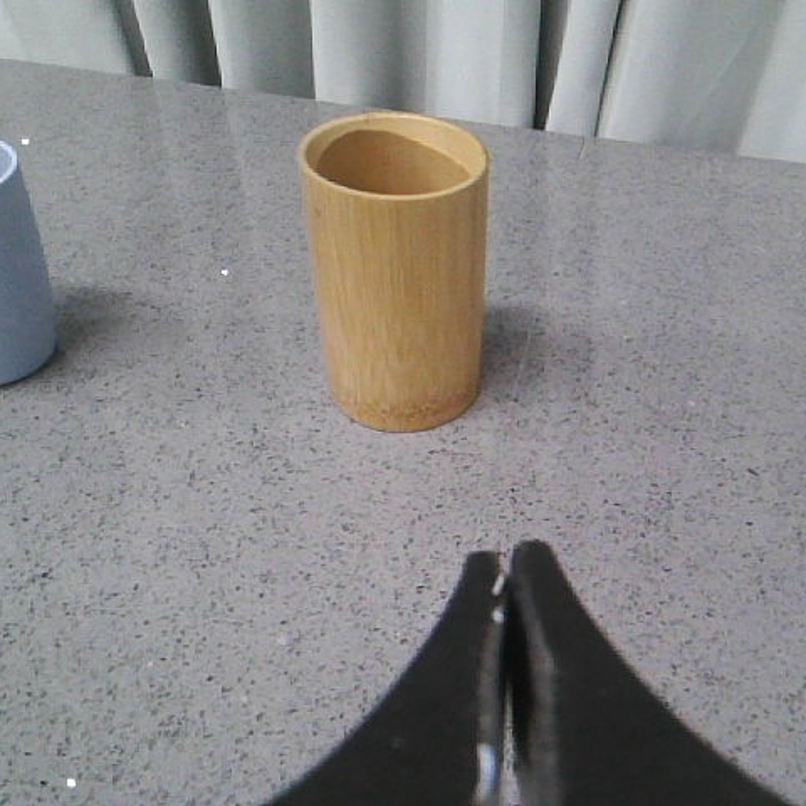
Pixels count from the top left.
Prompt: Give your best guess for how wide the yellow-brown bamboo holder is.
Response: My estimate is 7.4 cm.

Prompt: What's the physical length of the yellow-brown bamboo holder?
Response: I'd say 14.8 cm.

